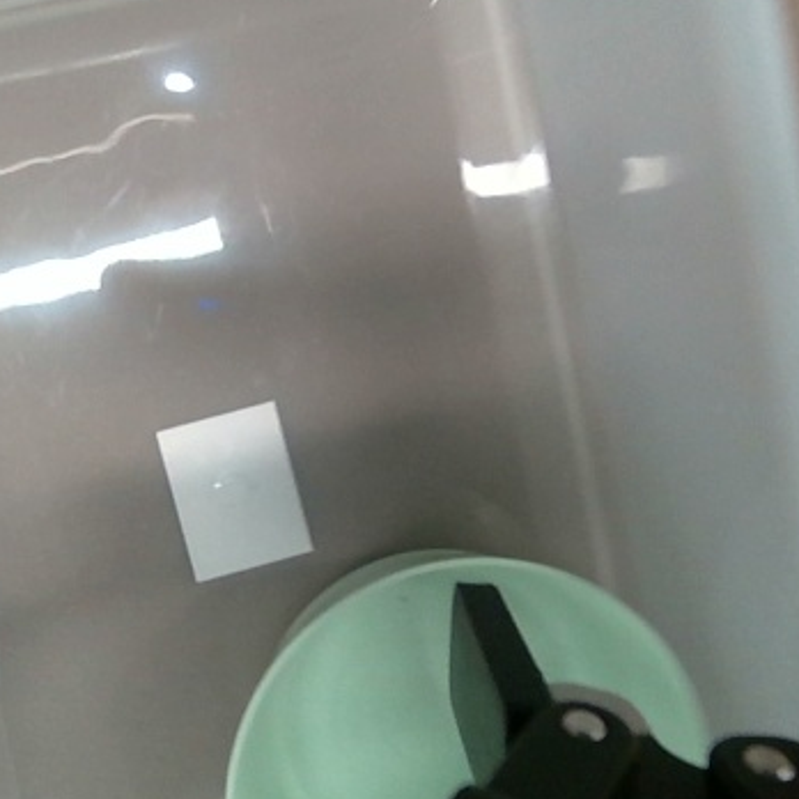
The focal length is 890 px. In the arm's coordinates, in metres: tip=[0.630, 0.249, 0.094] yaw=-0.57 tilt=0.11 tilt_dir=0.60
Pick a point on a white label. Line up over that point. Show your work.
White label: at (239, 485)
Spot straight below the gripper: (232, 523)
Offset right in the image ≈ 0.002 m
Offset up in the image ≈ 0.011 m
Image right, in the arm's axes = (cos(yaw), sin(yaw)) = (cos(-0.57), sin(-0.57)) = (0.842, -0.540)
Image up, in the arm's axes = (-sin(yaw), cos(yaw)) = (0.540, 0.842)
Move = offset right · image right + offset up · image up = 0.002 · (0.842, -0.540) + 0.011 · (0.540, 0.842) = (0.008, 0.008) m
Goal = tip + move = (0.630, 0.249) + (0.008, 0.008) = (0.638, 0.257) m
Length of the move = √(0.008² + 0.008²) = 0.011 m
Lined up before moving (within 0.02 m)? 0.011 < 0.02, so yes
